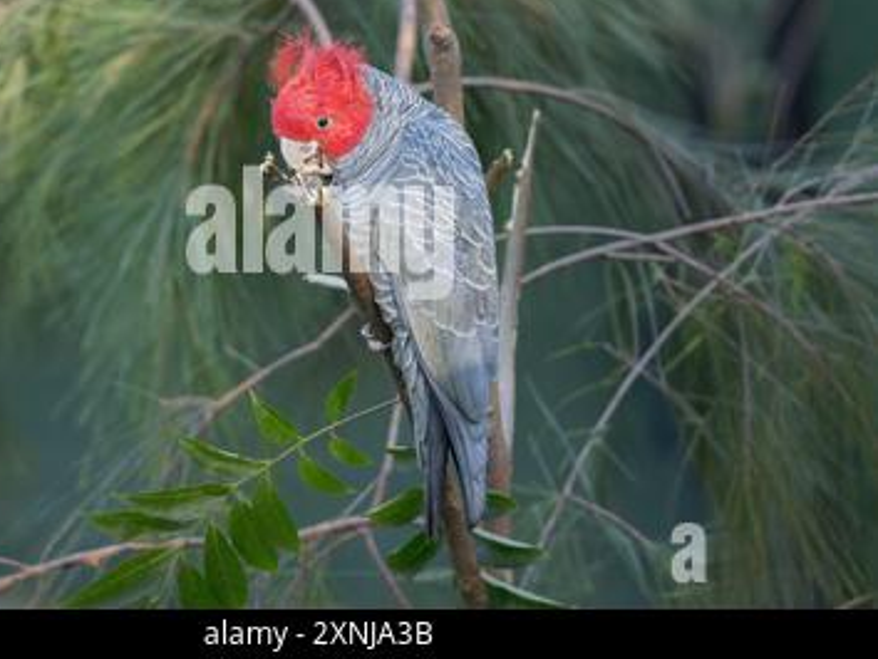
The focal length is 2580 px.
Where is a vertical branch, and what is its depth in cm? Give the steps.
Location: (509, 320)
Edges: (494, 528), (534, 112)
Size in pixels = √((534 − 494)² + (528 − 112)²) = 418 px
Actual size ≈ 28.4 cm
Depth = focal length × actual size ÷ size in pixels = 2580 × 28.4 ÷ 418 = 175.3 cm
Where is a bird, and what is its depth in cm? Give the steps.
Location: (435, 244)
Edges: (341, 45), (484, 506)
Size in pixels = √((484 − 341)² + (506 − 45)²) = 483 px
Actual size ≈ 30.7 cm
Depth = focal length × actual size ÷ size in pixels = 2580 × 30.7 ÷ 483 = 164.0 cm
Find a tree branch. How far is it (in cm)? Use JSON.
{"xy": [127, 551], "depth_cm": 192.5}
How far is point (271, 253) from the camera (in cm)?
208.6
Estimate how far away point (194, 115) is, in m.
2.14
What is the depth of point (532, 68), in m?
2.18
